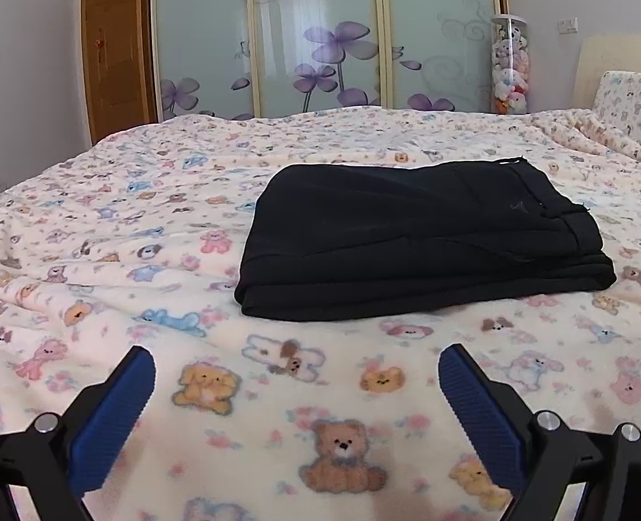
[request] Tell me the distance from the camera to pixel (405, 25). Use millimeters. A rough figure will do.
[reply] Pixel (405, 25) sits about 1783 millimeters away.
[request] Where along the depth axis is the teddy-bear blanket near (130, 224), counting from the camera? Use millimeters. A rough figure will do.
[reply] That's 375 millimeters.
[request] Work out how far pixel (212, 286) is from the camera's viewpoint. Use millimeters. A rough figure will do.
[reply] Approximately 241 millimeters.
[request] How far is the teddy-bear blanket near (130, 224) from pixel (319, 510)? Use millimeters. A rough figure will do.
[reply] Estimated: 386 millimeters.
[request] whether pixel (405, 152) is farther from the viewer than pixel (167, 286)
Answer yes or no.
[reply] Yes.
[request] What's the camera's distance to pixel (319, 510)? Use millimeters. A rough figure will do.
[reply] Approximately 97 millimeters.
